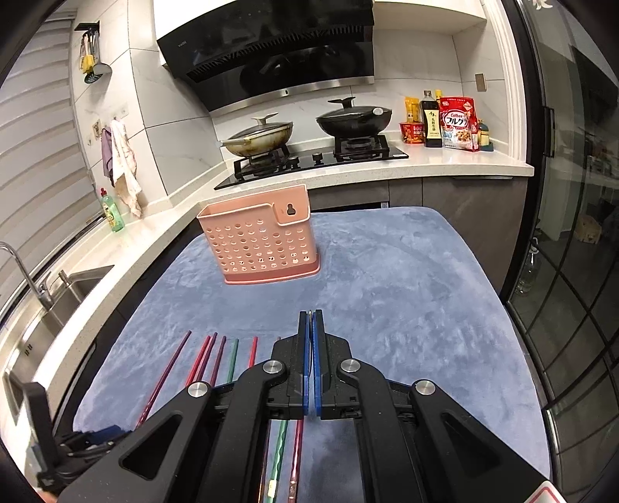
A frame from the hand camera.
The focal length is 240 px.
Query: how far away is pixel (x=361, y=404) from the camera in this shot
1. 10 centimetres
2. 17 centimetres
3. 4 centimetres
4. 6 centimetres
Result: 4. 6 centimetres
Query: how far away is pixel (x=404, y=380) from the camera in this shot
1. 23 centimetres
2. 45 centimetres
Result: 1. 23 centimetres
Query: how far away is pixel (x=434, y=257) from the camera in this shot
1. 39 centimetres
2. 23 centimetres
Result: 1. 39 centimetres
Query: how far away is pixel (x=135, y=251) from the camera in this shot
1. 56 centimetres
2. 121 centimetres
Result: 1. 56 centimetres
